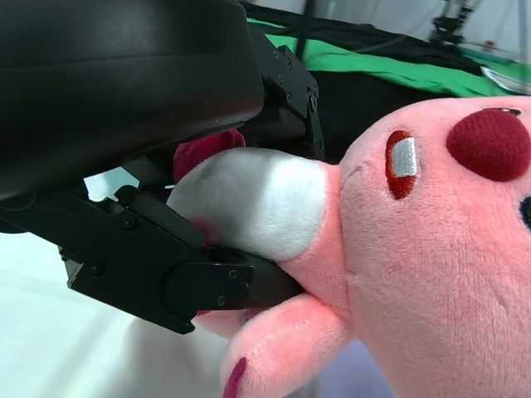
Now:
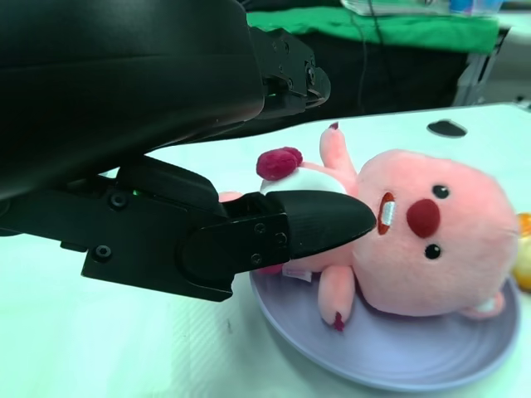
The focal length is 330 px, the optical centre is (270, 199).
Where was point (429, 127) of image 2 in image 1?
out of view
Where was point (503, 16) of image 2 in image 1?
out of view
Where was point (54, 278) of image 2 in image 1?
hidden
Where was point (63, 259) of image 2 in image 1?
hidden
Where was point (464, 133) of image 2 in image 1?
out of view
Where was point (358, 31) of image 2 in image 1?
hidden
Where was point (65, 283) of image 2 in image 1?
hidden
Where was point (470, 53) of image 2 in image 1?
out of view
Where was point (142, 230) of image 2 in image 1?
on the gripper
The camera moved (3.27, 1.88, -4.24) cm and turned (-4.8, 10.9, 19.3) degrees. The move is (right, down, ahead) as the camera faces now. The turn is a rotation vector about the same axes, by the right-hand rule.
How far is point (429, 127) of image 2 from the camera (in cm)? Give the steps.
Same point in image 1: out of view, so can't triangulate
Estimated depth ≈ 55.7 cm
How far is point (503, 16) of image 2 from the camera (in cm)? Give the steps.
Same point in image 1: out of view, so can't triangulate
Estimated depth ≈ 100.9 cm
